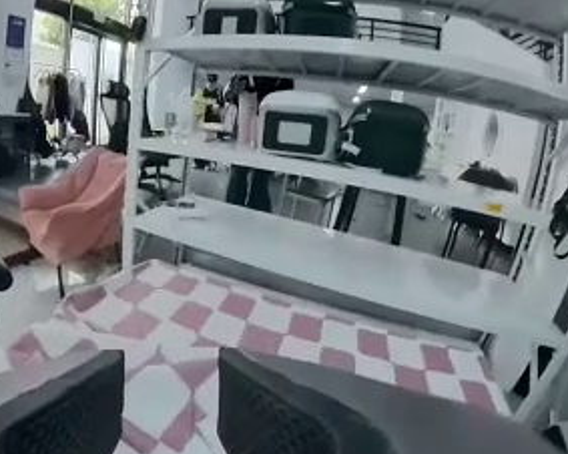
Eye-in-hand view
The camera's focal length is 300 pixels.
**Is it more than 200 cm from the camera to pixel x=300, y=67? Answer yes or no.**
no

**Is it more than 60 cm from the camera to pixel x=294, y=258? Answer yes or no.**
yes

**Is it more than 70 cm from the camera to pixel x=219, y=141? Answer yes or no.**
yes

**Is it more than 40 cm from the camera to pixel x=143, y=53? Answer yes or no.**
yes

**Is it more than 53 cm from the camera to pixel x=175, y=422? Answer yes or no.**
no

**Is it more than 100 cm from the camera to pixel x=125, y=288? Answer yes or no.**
no

